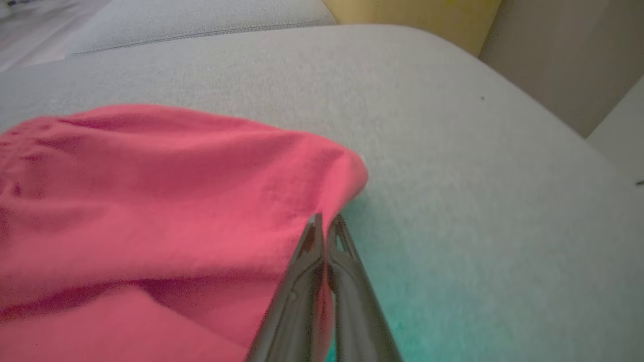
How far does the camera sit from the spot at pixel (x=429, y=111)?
20.6 cm.

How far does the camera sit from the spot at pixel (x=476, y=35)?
52.2 cm.

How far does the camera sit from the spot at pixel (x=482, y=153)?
17.8 cm.

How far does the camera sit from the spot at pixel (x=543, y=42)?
44.1 cm.

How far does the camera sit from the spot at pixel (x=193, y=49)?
28.7 cm.

